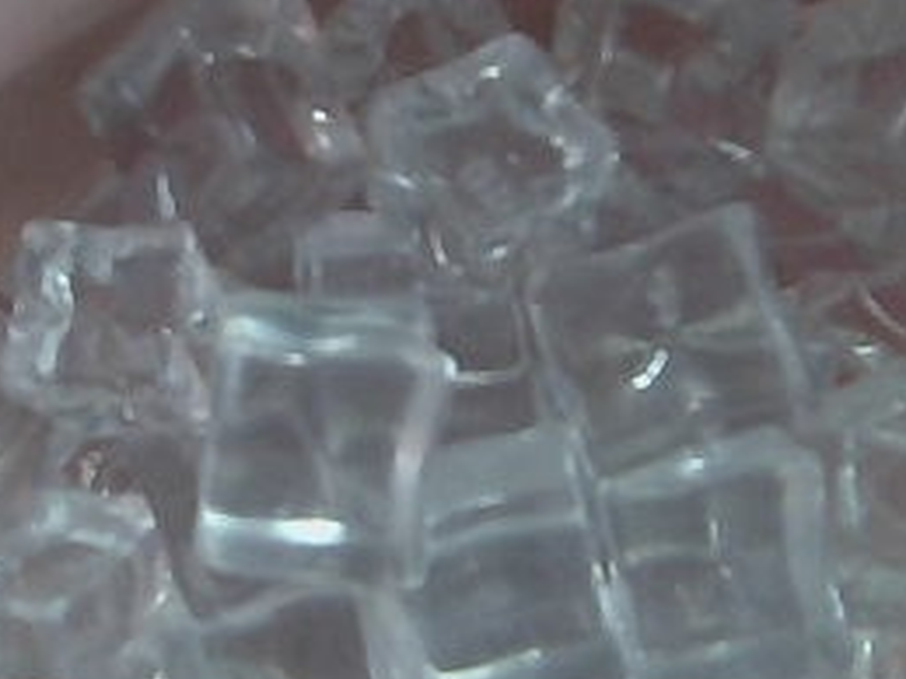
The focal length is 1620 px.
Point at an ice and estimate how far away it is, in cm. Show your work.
Position in the image: (491, 159)
Endpoints: (383, 210), (581, 105)
Span in pixels = √((581 - 383)² + (210 - 105)²) = 224 px
Real span ≈ 2.3 cm
Distance = focal length × real span / span in pixels = 1620 × 2.3 / 224 = 16.6 cm
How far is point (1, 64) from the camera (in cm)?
15.9
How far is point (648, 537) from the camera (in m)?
0.170
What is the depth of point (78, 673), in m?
0.180
